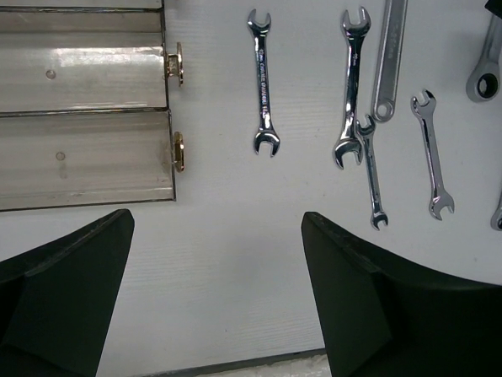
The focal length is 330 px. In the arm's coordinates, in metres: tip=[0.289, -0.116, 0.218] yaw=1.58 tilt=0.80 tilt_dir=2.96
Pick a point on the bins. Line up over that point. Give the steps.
Bins: at (65, 153)
Where the gripper would land: (186, 176)
Gap right in the picture: about -0.119 m
Gap up in the picture: about 0.024 m
Picture right, in the arm's axes = (cos(yaw), sin(yaw)) = (cos(1.58), sin(1.58)) = (-0.009, 1.000)
Picture up, in the arm's axes = (-sin(yaw), cos(yaw)) = (-1.000, -0.009)
Move = gap right * picture right + gap up * picture up = -0.119 * (-0.009, 1.000) + 0.024 * (-1.000, -0.009) = (-0.023, -0.119) m
New position = tip + move = (0.289, -0.116) + (-0.023, -0.119) = (0.266, -0.235) m
Distance to move = sqrt((-0.023)^2 + (-0.119)^2) = 0.121 m
Lined up to begin with (within 0.02 m)? 0.121 >= 0.02, so no
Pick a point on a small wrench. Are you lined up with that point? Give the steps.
Small wrench: at (264, 83)
Where the gripper would land: (186, 176)
Gap right in the picture: about 0.081 m
Gap up in the picture: about 0.098 m
Picture right, in the arm's axes = (cos(yaw), sin(yaw)) = (cos(1.58), sin(1.58)) = (-0.009, 1.000)
Picture up, in the arm's axes = (-sin(yaw), cos(yaw)) = (-1.000, -0.009)
Move = gap right * picture right + gap up * picture up = 0.081 * (-0.009, 1.000) + 0.098 * (-1.000, -0.009) = (-0.099, 0.080) m
New position = tip + move = (0.289, -0.116) + (-0.099, 0.080) = (0.190, -0.036) m
Distance to move = sqrt((-0.099)^2 + 0.080^2) = 0.127 m
Lined up (within 0.02 m)? 0.127 >= 0.02, so no
